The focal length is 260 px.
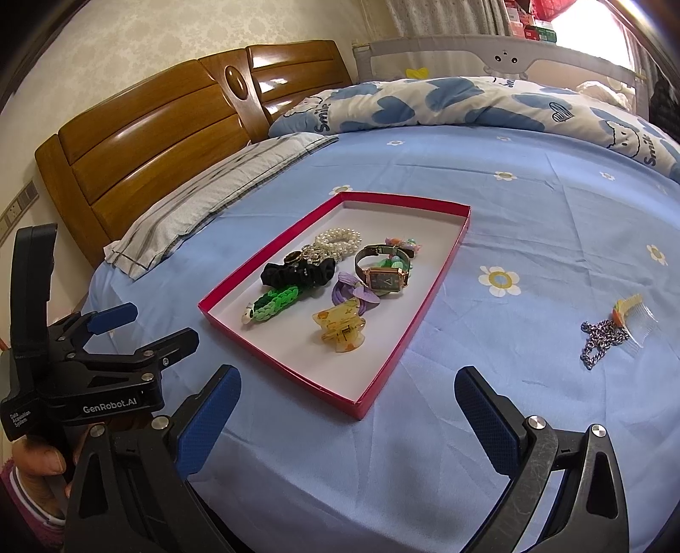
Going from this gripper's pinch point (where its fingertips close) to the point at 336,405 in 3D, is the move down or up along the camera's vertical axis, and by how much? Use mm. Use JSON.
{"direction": "down", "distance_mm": 42}

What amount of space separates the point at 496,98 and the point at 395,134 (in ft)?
1.27

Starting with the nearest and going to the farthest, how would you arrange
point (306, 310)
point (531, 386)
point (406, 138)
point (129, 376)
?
point (129, 376) → point (531, 386) → point (306, 310) → point (406, 138)

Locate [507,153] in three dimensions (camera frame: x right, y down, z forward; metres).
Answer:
(0.388, -0.332, 0.476)

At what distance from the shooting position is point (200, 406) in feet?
0.24

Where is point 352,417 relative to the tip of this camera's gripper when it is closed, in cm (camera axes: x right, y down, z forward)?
(0.4, 5.1, 3.9)

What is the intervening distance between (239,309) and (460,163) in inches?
19.59

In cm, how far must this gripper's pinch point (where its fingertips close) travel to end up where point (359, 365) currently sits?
7.5

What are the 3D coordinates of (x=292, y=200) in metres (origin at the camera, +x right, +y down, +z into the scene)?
(-0.107, -0.182, 0.492)

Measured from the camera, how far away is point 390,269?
0.23m

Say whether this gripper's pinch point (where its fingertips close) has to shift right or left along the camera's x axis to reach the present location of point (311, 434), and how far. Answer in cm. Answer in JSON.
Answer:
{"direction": "left", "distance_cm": 2.5}

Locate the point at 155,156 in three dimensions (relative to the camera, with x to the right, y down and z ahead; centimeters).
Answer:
(-68.0, -48.5, 65.9)

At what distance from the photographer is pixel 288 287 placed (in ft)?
0.88

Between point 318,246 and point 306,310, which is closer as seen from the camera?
point 306,310

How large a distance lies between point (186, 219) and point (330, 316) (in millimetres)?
492

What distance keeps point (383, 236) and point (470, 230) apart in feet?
0.38

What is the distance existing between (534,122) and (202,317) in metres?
0.98

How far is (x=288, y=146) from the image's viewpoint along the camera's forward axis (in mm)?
706

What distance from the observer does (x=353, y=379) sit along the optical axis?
0.634ft

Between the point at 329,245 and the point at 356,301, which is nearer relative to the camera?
the point at 356,301

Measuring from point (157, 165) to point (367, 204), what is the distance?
2.700 ft

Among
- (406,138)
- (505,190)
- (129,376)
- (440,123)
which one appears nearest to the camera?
(129,376)

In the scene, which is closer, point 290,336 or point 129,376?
point 129,376

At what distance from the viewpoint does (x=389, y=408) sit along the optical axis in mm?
169

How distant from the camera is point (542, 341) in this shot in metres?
0.17

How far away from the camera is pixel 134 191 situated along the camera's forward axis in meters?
0.63

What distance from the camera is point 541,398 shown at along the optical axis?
0.14 meters
